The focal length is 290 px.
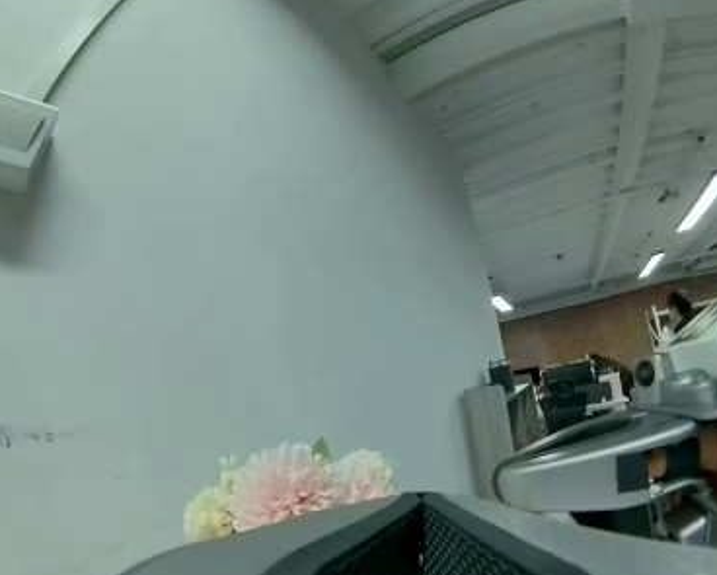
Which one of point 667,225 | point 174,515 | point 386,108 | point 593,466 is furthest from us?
point 667,225

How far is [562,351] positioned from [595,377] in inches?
41.30

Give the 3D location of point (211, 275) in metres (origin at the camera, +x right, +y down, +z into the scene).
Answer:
(-0.185, -0.020, 0.374)

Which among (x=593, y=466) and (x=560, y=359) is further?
(x=560, y=359)

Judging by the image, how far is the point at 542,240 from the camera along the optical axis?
273.9 cm

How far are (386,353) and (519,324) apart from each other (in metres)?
3.756

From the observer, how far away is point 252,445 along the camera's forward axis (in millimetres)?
333

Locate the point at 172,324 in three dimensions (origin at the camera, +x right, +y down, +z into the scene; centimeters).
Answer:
(-20.9, 3.3, 31.6)

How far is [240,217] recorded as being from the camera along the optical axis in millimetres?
437

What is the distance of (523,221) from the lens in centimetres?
250.2

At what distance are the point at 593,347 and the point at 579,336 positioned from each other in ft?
0.840

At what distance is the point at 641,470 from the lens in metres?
0.074

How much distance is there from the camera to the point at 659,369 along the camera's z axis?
11.4cm

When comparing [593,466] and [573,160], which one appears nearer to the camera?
[593,466]

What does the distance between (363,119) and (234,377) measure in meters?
0.825

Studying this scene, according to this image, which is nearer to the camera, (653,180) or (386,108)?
(386,108)

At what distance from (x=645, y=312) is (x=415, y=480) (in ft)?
14.878

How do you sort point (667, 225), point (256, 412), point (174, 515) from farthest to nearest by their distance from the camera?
point (667, 225)
point (256, 412)
point (174, 515)

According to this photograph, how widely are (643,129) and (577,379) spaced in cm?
230.9

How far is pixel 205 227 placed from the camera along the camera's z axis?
0.386 meters

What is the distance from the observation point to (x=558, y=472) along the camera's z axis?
0.096 meters

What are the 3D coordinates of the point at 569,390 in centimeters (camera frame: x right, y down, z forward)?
(202.1, 93.2, 222.9)

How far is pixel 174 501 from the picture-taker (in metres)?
0.239
